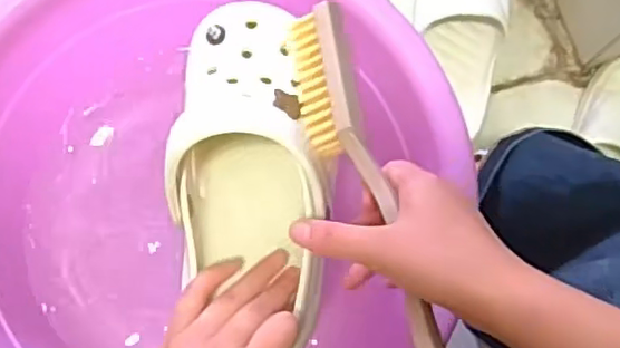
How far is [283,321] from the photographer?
0.390m

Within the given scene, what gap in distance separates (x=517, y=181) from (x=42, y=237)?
41.7 centimetres

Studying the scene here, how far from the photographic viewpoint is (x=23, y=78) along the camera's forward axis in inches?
22.77

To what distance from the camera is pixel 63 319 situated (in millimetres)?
611

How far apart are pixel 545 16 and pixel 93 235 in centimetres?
59.1

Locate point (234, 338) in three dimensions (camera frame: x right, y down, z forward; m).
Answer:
(-0.042, 0.091, 0.383)

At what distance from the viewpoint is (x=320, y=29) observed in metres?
0.460

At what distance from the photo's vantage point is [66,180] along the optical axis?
63.0cm

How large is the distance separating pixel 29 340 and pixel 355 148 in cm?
35.2

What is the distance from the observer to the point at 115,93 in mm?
657

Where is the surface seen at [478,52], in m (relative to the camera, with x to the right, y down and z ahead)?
(0.192, -0.136, 0.835)

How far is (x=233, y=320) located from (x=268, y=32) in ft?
0.668

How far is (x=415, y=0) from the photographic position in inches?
34.16

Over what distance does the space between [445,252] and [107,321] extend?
1.282ft

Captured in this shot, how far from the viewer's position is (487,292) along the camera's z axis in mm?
335

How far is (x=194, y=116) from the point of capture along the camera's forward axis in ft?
1.388

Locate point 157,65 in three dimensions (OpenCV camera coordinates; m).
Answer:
(-0.143, -0.100, 0.668)
